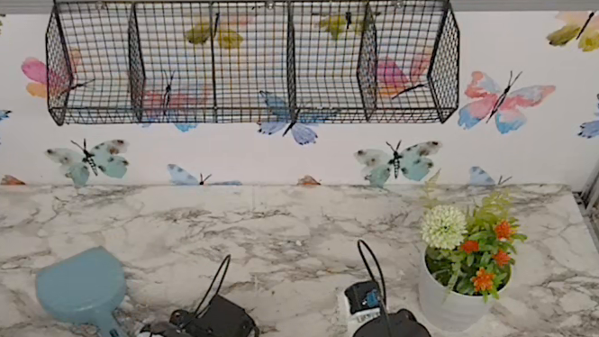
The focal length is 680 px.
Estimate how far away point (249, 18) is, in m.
0.96
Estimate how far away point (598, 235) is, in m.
1.24
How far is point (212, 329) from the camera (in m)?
0.79
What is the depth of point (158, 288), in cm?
111.8
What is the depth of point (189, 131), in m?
1.18
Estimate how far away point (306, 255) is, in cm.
115.7
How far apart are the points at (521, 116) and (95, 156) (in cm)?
73.8
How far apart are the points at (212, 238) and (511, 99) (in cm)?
54.7
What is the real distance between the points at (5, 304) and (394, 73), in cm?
70.9
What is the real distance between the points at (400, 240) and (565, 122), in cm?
34.1
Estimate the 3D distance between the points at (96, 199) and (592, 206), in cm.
91.3
